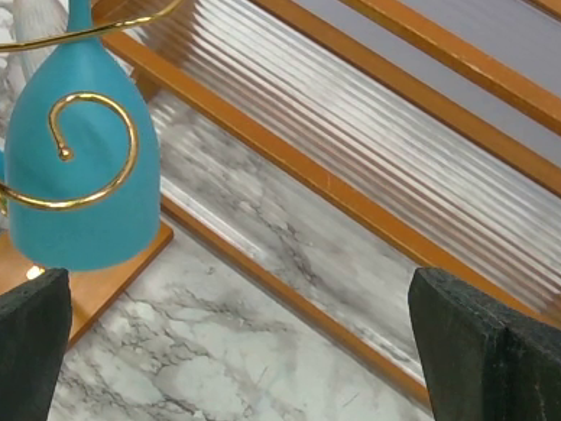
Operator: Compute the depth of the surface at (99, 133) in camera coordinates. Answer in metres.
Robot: 0.260 metres or so.
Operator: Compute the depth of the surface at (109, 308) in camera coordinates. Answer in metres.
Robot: 0.524 metres or so.
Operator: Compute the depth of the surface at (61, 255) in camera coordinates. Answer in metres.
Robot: 0.290 metres or so.
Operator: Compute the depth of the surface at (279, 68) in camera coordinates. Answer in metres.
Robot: 0.656 metres or so.
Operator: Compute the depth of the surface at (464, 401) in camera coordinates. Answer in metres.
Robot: 0.112 metres or so.
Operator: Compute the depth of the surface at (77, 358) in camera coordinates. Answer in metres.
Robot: 0.501 metres or so.
